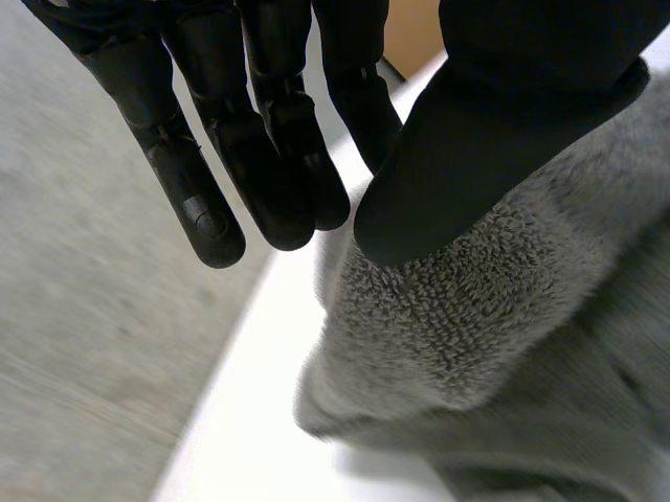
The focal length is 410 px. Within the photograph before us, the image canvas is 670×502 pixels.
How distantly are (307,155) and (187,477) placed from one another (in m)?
0.505

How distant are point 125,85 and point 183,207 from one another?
0.035m

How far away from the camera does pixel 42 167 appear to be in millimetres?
600

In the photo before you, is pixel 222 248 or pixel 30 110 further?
pixel 30 110

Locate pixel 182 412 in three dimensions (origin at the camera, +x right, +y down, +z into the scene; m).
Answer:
(-0.227, 0.235, 0.606)

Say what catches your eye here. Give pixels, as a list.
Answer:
- towel [471,314]

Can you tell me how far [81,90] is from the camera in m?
0.676

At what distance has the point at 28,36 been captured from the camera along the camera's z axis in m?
0.653

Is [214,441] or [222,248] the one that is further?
[214,441]

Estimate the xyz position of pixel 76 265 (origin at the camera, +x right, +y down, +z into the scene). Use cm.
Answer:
(-37.3, 1.5, 58.7)

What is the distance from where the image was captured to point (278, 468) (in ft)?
1.147

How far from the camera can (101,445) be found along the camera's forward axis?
532 mm

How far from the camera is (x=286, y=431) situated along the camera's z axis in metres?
0.379

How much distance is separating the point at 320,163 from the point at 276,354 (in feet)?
1.325

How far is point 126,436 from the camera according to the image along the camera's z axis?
0.552 metres

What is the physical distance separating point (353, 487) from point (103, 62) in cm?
25.1

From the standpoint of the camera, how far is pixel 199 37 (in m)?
0.109

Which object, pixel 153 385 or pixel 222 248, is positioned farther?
pixel 153 385
